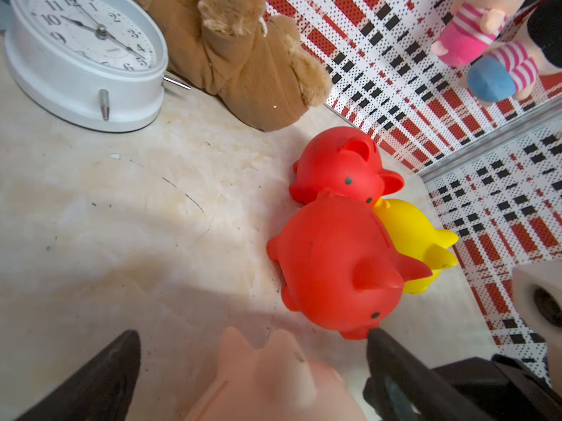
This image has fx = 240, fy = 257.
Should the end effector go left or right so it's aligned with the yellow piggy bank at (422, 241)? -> Right.
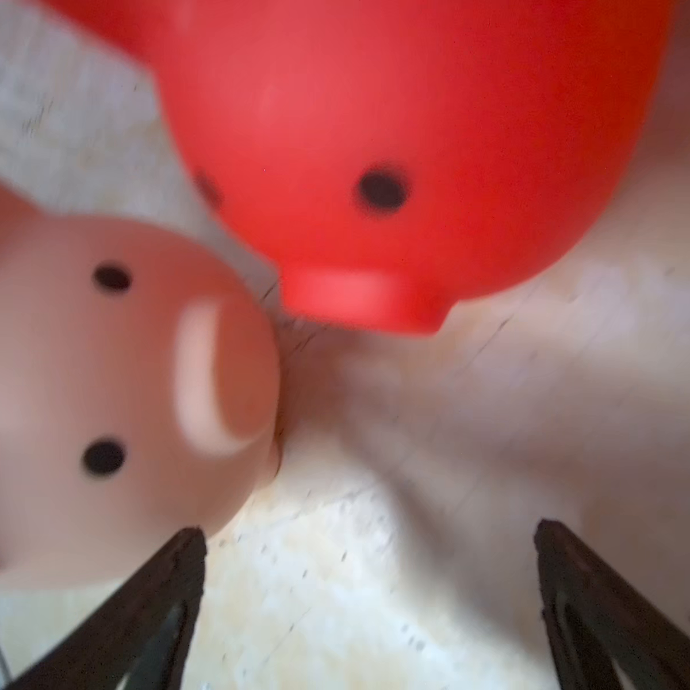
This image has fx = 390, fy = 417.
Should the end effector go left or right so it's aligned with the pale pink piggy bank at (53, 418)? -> Left.
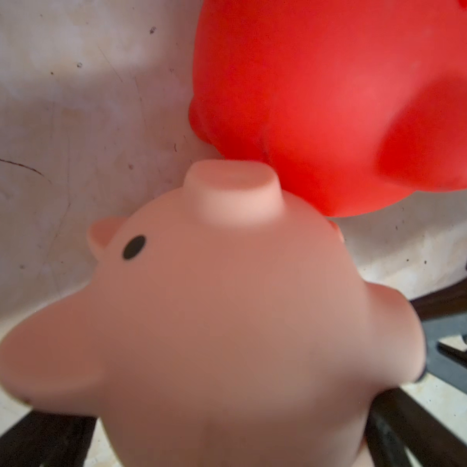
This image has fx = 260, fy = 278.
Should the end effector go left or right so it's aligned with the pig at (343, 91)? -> Right.
